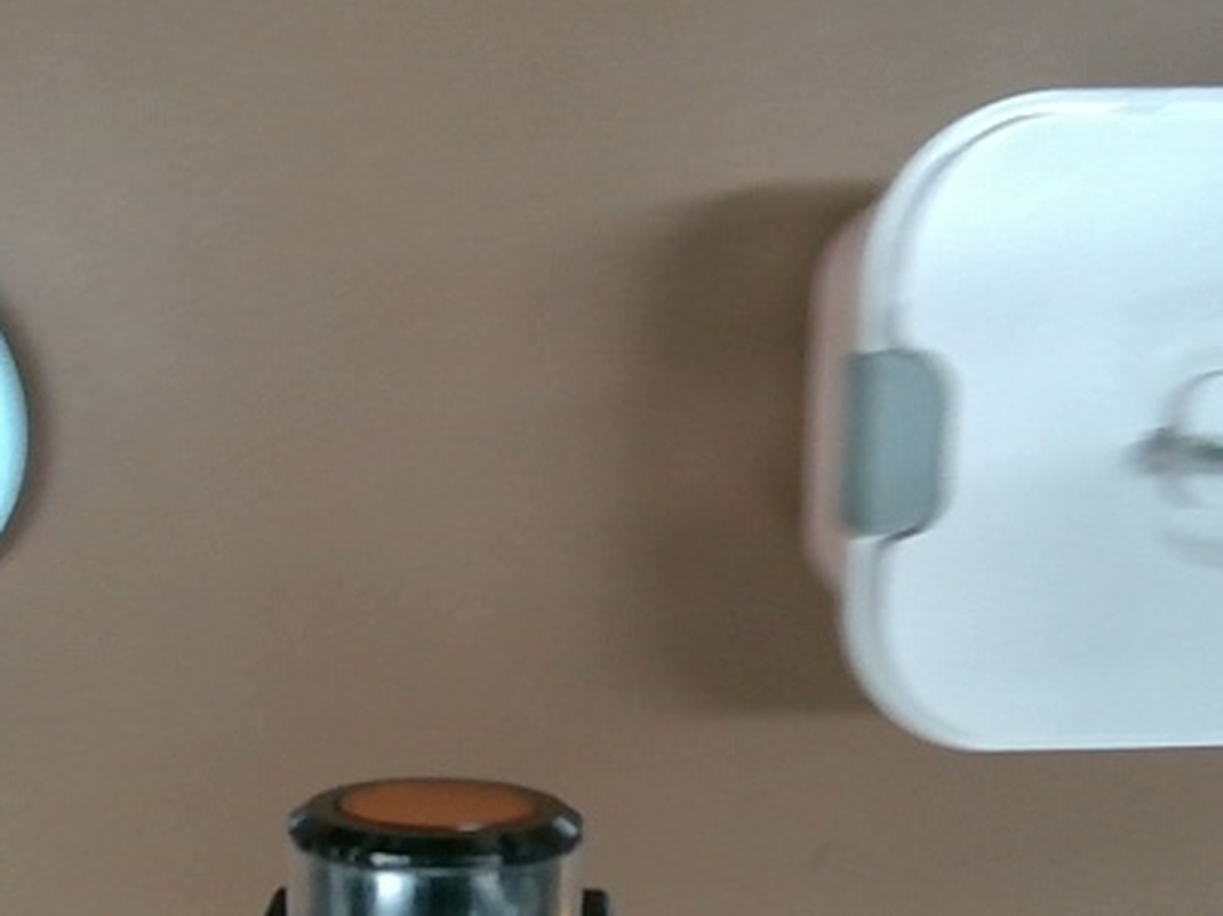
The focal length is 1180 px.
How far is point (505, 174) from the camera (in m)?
0.53
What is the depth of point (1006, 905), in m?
0.62
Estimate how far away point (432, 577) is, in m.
0.57
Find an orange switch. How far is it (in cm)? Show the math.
Pixel: (429, 865)
Endpoints: (290, 873), (578, 884)
Span in the image = sqrt((578 - 290)**2 + (884 - 873)**2) = 288 px
Real span ~ 3.3 cm
Distance = focal length * real span / span in the image = 1180 * 3.3 / 288 = 13.5 cm
